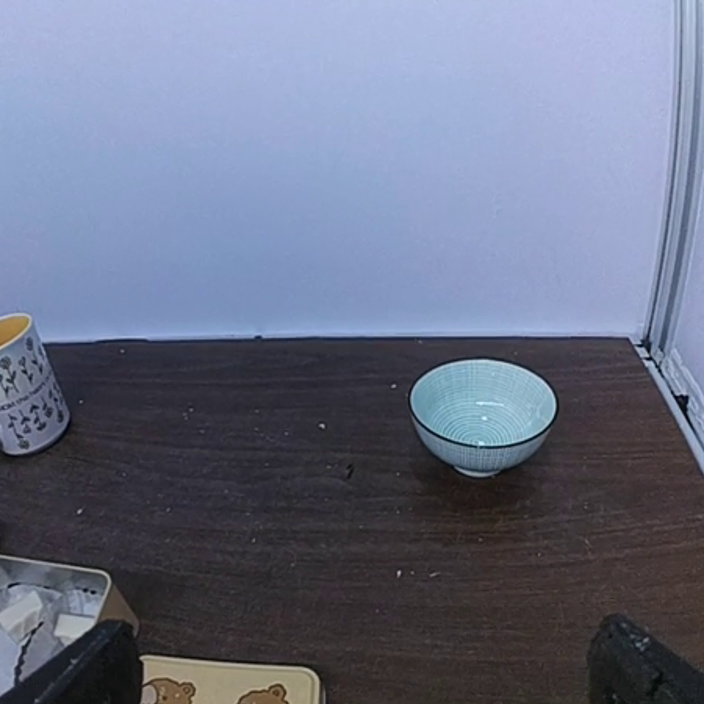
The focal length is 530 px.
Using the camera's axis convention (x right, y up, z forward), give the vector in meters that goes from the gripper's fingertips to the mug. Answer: (-0.315, 0.059, 0.314)
